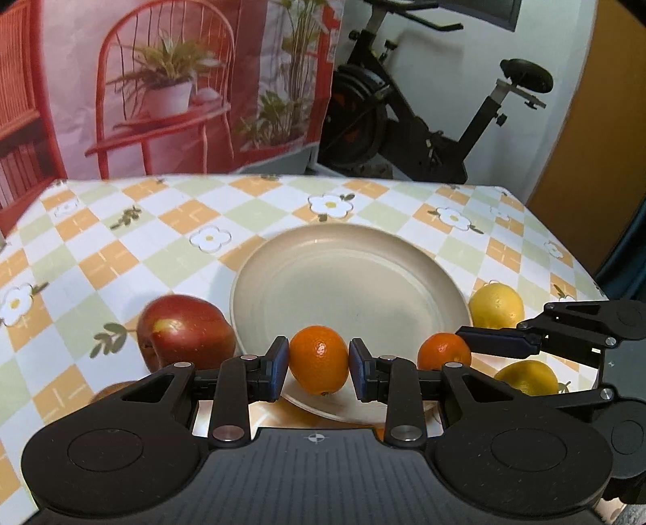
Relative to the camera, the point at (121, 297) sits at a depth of 23 cm.
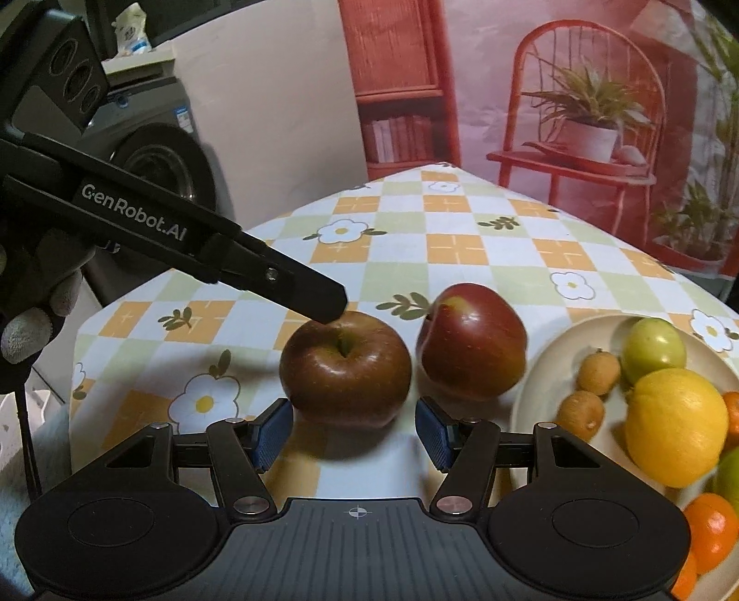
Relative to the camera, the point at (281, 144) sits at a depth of 103 cm.
